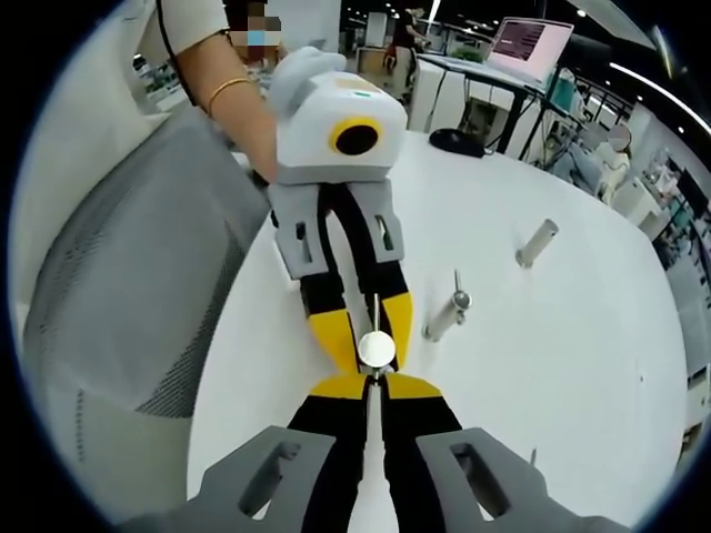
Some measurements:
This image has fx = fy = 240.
**Tell me the distance between the camera and point (380, 356). Roughly is fine. Answer in a sentence.**
The camera is separated from point (380, 356) by 0.11 m.

**I want to know how far point (254, 331) is from the camera. Roughly is fine. Answer in a sentence.**
In this image, the depth of point (254, 331) is roughly 0.18 m.

**Is point (266, 203) less than 0.45 m away from where the picture was taken? Answer yes or no.**
Yes

**Could you tell me how far apart point (380, 356) and point (488, 354) really are? Roughly is fine. Answer in a sentence.**
The actual distance between point (380, 356) and point (488, 354) is close to 0.12 m.

**In this picture, how far from the camera is point (488, 354)? Roughly is fine. Answer in a sentence.**
The distance from the camera to point (488, 354) is 0.18 m.

